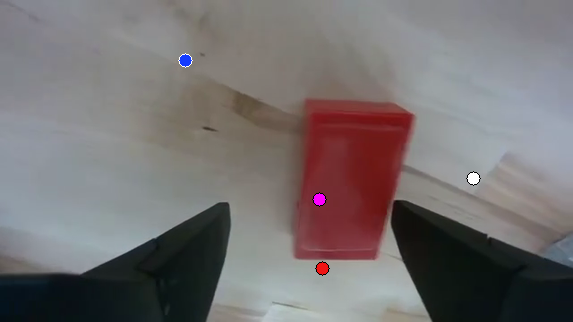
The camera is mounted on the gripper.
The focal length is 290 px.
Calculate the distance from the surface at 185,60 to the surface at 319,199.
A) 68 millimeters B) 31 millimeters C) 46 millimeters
A) 68 millimeters
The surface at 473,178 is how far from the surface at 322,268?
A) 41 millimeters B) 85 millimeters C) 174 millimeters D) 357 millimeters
B) 85 millimeters
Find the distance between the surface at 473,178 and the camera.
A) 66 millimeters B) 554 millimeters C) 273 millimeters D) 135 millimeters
D) 135 millimeters
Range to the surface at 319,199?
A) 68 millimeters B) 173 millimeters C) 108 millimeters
C) 108 millimeters
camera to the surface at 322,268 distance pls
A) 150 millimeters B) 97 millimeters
A) 150 millimeters
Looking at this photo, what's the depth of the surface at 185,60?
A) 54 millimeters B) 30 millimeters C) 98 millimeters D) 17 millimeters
C) 98 millimeters
